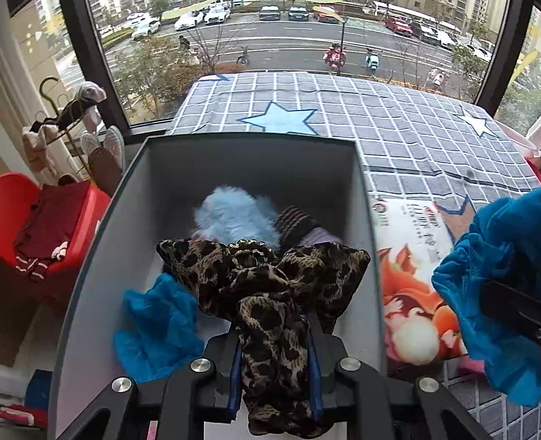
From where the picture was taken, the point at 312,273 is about 4.5 inches away.
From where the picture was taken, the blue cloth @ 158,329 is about 7.2 inches away.
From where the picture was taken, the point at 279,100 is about 18.3 inches away.
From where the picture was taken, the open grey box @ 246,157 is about 9.8 inches away.
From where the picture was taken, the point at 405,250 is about 7.7 inches away.
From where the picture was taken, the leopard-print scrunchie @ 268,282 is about 3.7 inches away.
